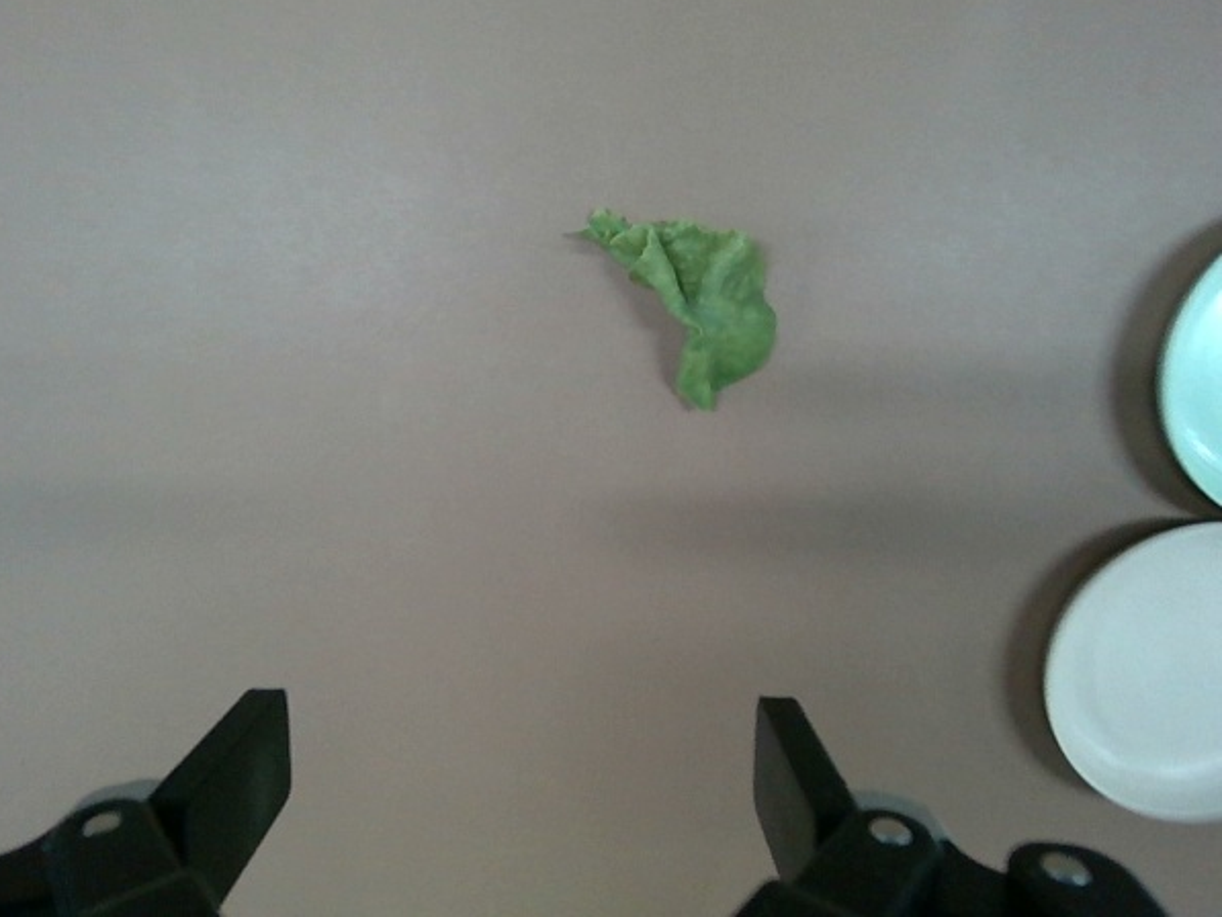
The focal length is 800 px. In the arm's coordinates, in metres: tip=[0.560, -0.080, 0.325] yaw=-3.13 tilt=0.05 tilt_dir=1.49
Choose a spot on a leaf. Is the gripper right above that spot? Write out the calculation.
Leaf: pixel (705, 273)
Spot straight below the gripper: (559, 460)
Error right in the image: about 0.083 m
Error up in the image: about 0.110 m
Image right, in the arm's axes = (cos(yaw), sin(yaw)) = (cos(-3.13), sin(-3.13)) = (-1.000, -0.012)
Image up, in the arm's axes = (-sin(yaw), cos(yaw)) = (0.012, -1.000)
Move = error right * image right + error up * image up = 0.083 * (-1.000, -0.012) + 0.110 * (0.012, -1.000) = (-0.082, -0.111) m
Target = tip + move = (0.560, -0.080) + (-0.082, -0.111) = (0.478, -0.191) m
Distance to move = sqrt((-0.082)^2 + (-0.111)^2) = 0.138 m
Lined up (within 0.02 m)? 0.138 >= 0.02, so no
